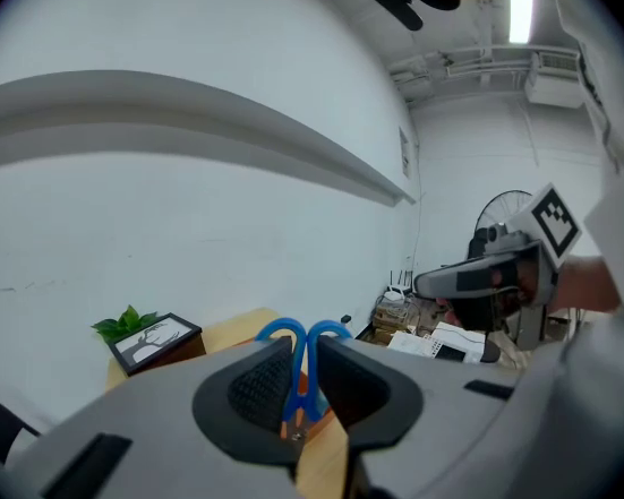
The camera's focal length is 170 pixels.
> Compared with the point at x=332, y=280, is the point at x=450, y=192 farther from the camera? (yes/no)
Yes.
> Which is farther from the spot the photo was taken from, the point at x=416, y=320 or the point at x=215, y=177? Reply in plain English.
Between the point at x=215, y=177 and the point at x=416, y=320, the one that lies farther from the camera is the point at x=416, y=320.
> How far is the point at x=404, y=347 from me, looking through this camera? Round it. Reply in plain English.
The estimated depth of the point at x=404, y=347 from the camera is 43 inches.
